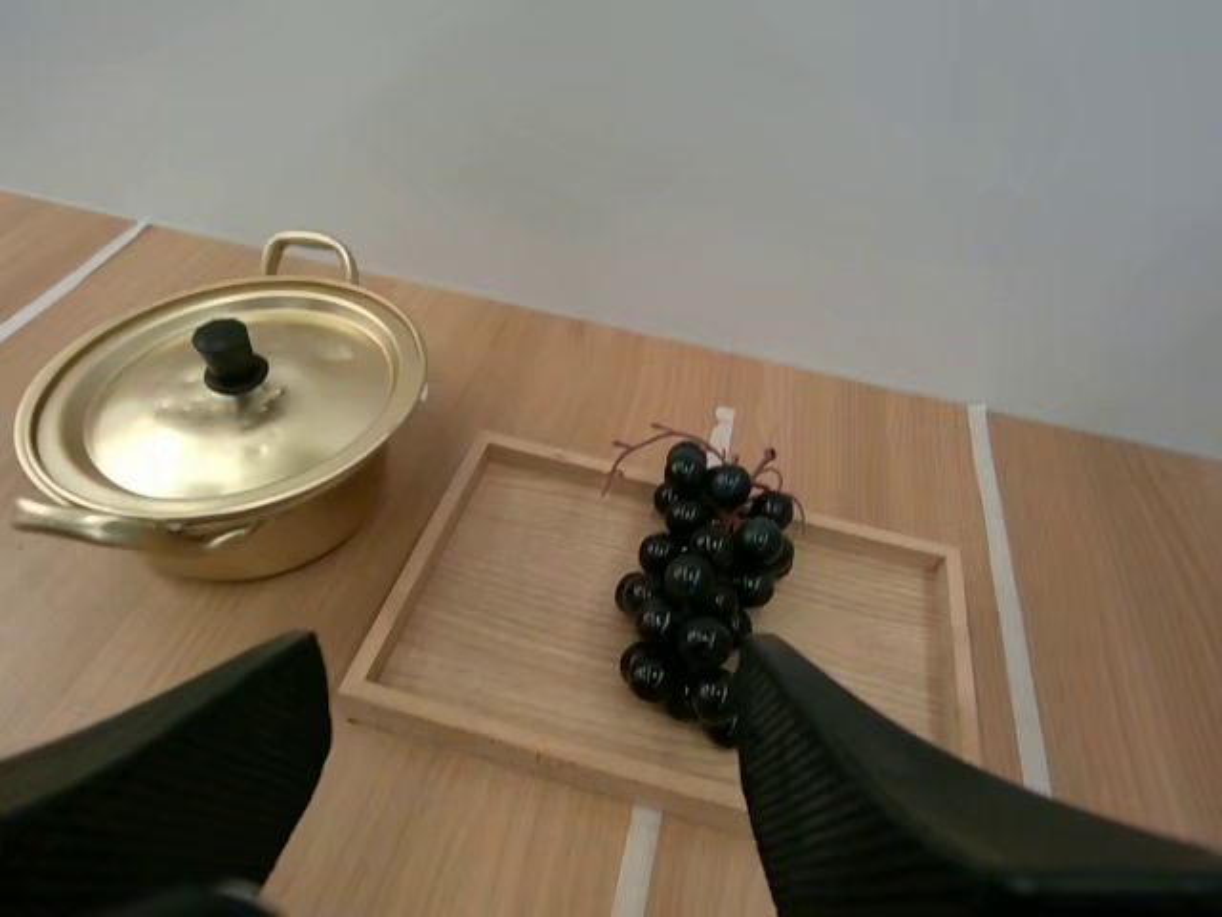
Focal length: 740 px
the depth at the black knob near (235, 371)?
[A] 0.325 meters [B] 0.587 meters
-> A
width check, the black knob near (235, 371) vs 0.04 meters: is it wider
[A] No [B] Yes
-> A
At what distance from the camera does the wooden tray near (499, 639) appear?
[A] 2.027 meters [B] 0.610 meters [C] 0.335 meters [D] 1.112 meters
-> C
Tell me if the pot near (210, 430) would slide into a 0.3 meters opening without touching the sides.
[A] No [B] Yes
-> B
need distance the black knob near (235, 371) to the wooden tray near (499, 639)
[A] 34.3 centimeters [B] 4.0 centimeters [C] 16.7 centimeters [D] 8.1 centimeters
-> C
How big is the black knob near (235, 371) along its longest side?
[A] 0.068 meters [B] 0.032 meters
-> B
